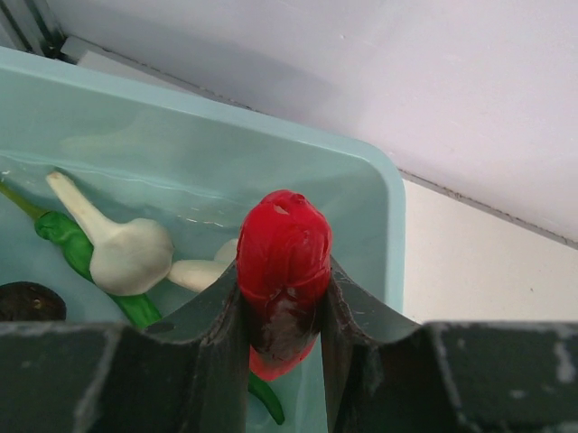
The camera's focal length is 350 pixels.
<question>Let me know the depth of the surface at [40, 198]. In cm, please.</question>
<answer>27.2 centimeters.</answer>
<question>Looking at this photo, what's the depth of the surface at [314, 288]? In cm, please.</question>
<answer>10.5 centimeters.</answer>
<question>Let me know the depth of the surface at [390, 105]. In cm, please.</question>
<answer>30.2 centimeters.</answer>
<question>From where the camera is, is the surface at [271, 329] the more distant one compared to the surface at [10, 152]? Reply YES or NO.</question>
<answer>NO.</answer>
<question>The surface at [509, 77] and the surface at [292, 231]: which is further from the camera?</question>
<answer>The surface at [509, 77].</answer>
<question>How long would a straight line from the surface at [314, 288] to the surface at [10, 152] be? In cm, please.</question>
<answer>25.1 centimeters.</answer>
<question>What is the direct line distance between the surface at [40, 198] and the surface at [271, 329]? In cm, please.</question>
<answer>25.4 centimeters.</answer>
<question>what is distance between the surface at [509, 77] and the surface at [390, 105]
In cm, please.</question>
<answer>9.0 centimeters.</answer>
